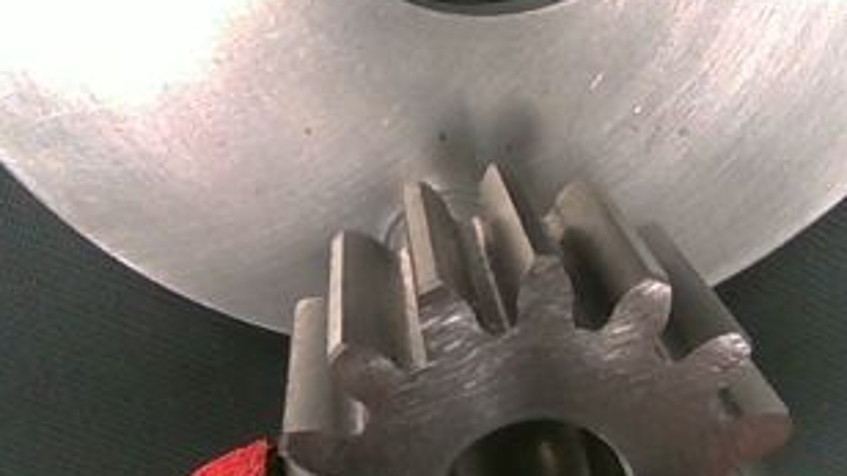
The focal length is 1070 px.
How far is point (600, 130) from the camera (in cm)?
12.7
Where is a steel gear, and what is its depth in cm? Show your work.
Pixel: (512, 323)
Endpoints: (287, 411), (755, 462)
Size in the image = √((755 − 287)² + (462 − 411)²) = 471 px
True size ≈ 3.7 cm
Depth = focal length × true size ÷ size in the image = 1070 × 3.7 ÷ 471 = 8.4 cm
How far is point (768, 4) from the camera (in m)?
0.123
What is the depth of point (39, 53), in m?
0.115
